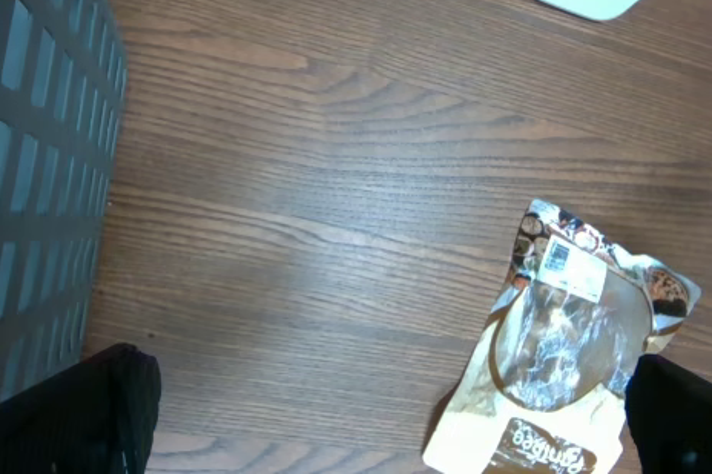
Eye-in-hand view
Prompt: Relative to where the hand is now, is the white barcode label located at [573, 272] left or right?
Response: right

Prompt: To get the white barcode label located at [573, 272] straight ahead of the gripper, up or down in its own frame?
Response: Down

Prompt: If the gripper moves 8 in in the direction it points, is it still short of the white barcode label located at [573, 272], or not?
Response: Yes

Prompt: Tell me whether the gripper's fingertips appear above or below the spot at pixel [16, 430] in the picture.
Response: Above

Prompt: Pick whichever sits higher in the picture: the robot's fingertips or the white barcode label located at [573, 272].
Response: The white barcode label located at [573, 272]

